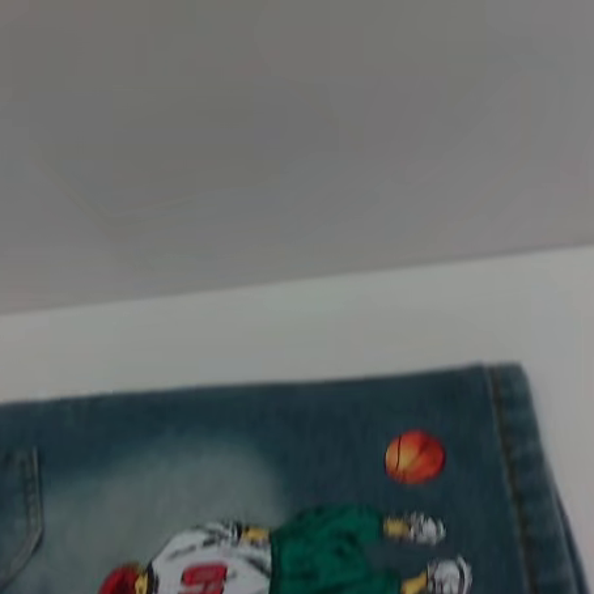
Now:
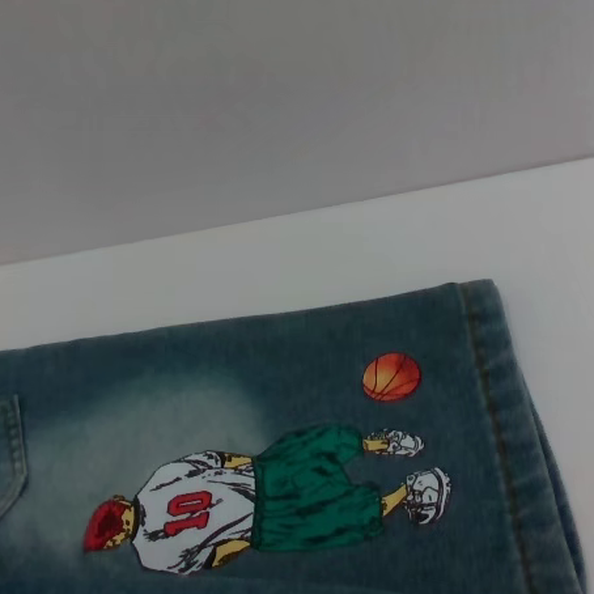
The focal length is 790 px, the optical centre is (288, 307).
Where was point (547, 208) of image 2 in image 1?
[577, 292]
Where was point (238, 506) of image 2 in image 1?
[253, 583]
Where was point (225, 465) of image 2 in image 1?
[242, 537]
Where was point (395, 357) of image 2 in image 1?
[419, 436]
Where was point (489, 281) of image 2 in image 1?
[518, 366]
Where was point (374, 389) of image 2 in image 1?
[397, 468]
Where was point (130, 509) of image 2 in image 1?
[143, 576]
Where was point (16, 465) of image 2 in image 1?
[31, 521]
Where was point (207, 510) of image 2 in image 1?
[221, 584]
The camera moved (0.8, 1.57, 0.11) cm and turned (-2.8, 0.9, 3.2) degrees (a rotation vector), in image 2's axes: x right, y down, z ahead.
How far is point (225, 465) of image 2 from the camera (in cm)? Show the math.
Same point in image 1: (242, 537)
Lens distortion: small
Corrected for the turn = (242, 537) rotated by (2.8, -0.9, -3.2) degrees = (242, 498)
Disparity in y = 498 − 465 = 33 px
Pixels from centre = 498 − 307 = 191 px
Depth = (focal length × move down − pixels from centre × move ahead) / disparity = (790 × 1.57 − 191 × 0.11) / 33 = (1240.3 − 21.01) / 33 = 1219.29 / 33 = 36.9 cm
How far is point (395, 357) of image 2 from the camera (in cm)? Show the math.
Same point in image 1: (419, 436)
Lens distortion: small
Corrected for the turn = (419, 436) rotated by (2.8, -0.9, -3.2) degrees = (411, 389)
Disparity in y = 389 − 357 = 32 px
Pixels from centre = 389 − 307 = 82 px
Depth = (focal length × move down − pixels from centre × move ahead) / disparity = (790 × 1.57 − 82 × 0.11) / 32 = (1240.3 − 9.02) / 32 = 1231.28 / 32 = 38.5 cm
